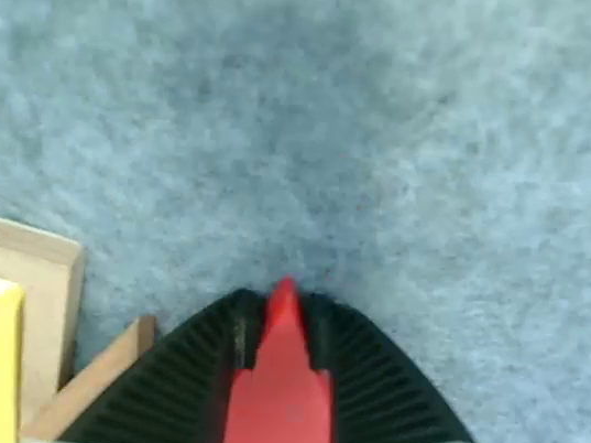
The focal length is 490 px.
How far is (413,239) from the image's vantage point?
92mm

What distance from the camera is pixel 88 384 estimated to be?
0.108 meters

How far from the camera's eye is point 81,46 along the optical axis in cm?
7.6

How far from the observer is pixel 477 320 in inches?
4.04

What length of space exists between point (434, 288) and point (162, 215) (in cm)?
5.5

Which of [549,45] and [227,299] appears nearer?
[549,45]

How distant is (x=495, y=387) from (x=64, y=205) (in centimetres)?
10.1

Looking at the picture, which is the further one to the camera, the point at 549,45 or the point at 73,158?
the point at 73,158

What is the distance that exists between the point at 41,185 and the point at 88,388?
0.045 meters

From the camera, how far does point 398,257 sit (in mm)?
95

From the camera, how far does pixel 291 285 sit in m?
0.101

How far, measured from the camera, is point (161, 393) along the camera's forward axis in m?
0.087

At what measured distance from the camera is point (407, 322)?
10.5 cm

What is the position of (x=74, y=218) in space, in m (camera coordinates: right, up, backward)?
(-0.043, 0.001, -0.097)

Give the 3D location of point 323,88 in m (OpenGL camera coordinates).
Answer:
(0.004, 0.020, -0.076)

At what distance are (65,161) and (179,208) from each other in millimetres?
22

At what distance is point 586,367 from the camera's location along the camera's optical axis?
0.108 metres

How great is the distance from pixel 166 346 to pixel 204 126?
0.141 feet

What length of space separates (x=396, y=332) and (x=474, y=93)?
0.055 metres

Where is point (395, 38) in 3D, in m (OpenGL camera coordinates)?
(0.014, 0.026, -0.070)
